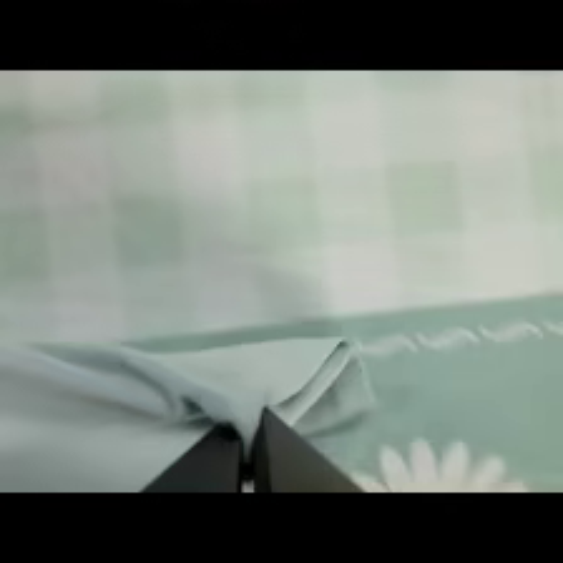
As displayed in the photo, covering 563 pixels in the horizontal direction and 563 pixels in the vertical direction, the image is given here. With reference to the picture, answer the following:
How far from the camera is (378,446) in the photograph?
0.346 metres

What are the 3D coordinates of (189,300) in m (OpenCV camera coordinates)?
(-0.033, -0.008, 0.352)

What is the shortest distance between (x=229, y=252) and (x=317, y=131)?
90 mm

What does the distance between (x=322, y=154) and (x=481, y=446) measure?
0.657ft

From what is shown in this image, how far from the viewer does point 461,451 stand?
13.64 inches

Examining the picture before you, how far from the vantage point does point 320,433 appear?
340 mm

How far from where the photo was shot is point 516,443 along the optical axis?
1.136 feet

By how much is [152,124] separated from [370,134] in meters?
0.134

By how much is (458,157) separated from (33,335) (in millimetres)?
280

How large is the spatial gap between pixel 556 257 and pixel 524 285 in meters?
0.026

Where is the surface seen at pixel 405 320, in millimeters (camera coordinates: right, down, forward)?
(98, 5, 348)

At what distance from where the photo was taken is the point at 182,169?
1.163 ft

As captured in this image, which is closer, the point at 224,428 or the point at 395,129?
the point at 224,428

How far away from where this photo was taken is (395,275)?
34.8 centimetres

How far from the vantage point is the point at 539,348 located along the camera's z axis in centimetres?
34.6

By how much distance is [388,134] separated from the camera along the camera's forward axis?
34.8cm

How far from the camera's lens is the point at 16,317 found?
356 mm

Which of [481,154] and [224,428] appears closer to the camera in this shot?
[224,428]

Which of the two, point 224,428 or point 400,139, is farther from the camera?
point 400,139

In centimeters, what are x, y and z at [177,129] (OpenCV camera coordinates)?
(-4.2, -11.3, 35.6)

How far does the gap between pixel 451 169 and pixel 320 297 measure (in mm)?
110
